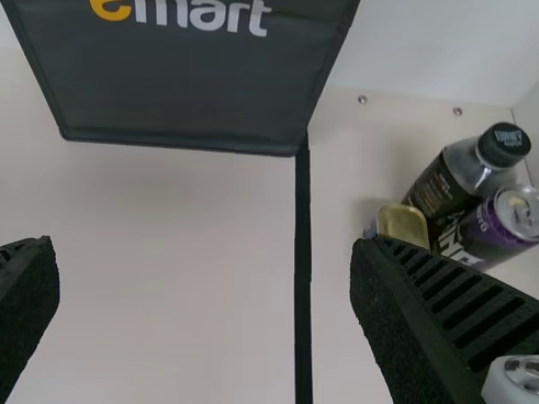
**Question:** The black cap: how wide?
**Answer:** approximately 4.2 centimetres

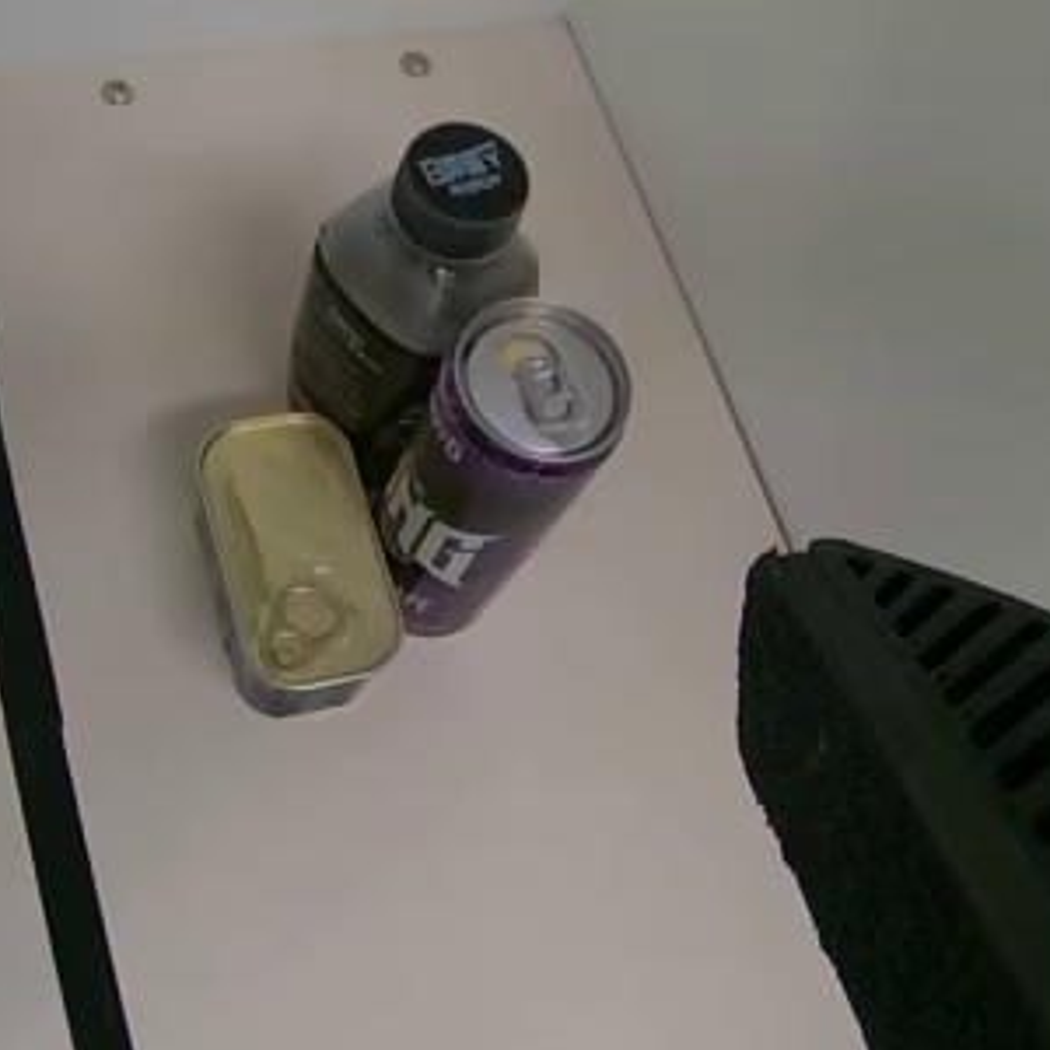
**Question:** The can at column 530, row 393: how wide?
**Answer:** approximately 5.1 centimetres

